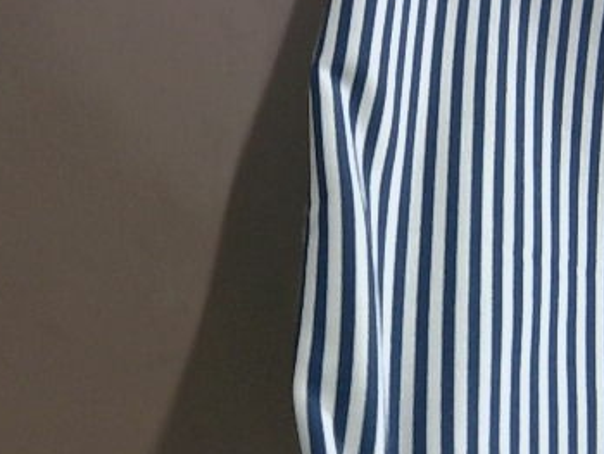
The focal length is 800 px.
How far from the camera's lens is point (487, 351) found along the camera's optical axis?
239 mm

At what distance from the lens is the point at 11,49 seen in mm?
227

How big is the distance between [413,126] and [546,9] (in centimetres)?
6.0

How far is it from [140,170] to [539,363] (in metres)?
0.133

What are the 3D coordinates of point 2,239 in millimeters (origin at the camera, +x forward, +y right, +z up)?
(227, -84, -3)

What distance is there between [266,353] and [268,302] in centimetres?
1.4

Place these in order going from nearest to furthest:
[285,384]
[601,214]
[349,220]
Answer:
[349,220] < [285,384] < [601,214]

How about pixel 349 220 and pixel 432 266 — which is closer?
pixel 349 220

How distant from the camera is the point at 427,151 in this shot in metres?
0.237

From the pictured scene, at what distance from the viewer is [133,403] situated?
0.229 meters

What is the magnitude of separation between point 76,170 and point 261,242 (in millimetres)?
56

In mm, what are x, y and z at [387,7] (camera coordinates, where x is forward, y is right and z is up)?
(233, 25, 64)

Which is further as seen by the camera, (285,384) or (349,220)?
(285,384)

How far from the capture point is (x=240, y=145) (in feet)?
0.756

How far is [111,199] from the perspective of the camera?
229 mm

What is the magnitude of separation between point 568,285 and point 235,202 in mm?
108

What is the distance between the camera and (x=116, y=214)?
0.750 ft

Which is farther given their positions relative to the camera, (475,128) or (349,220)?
(475,128)

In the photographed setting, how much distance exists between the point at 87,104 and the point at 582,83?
15.3 centimetres

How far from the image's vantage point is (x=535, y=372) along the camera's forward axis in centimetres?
24.6

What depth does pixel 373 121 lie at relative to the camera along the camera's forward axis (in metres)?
0.231

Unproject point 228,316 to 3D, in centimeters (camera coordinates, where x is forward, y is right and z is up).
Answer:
(23.1, -2.1, -2.6)

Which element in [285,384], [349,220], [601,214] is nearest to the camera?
[349,220]
